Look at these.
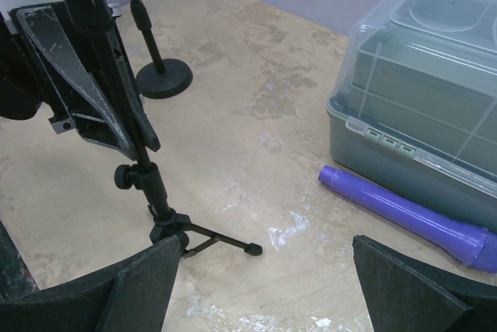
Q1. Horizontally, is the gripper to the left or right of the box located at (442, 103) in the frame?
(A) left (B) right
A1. (A) left

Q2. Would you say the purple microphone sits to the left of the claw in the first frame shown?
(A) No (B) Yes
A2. (A) No

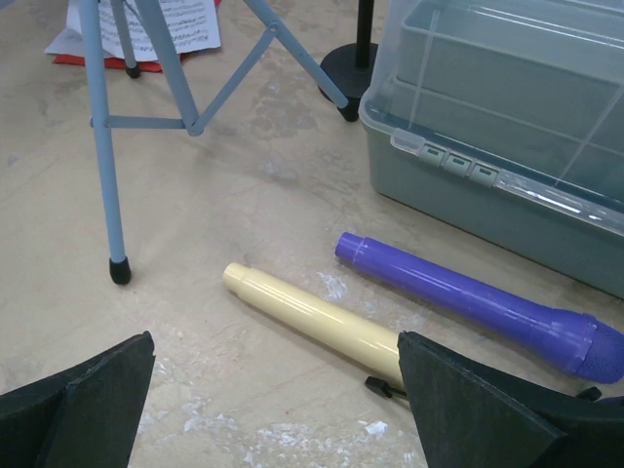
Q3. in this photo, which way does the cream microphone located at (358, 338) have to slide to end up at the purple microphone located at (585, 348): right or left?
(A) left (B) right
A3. (B) right

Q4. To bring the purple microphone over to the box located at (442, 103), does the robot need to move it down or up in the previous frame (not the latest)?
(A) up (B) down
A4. (A) up

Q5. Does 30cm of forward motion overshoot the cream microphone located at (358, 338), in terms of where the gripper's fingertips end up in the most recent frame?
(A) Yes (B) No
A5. (A) Yes

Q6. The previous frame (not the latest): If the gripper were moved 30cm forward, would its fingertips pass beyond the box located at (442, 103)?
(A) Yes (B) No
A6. (A) Yes

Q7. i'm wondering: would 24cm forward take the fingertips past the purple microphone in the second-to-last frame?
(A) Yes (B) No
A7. (A) Yes

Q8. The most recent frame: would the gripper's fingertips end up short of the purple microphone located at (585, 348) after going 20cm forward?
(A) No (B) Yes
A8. (A) No

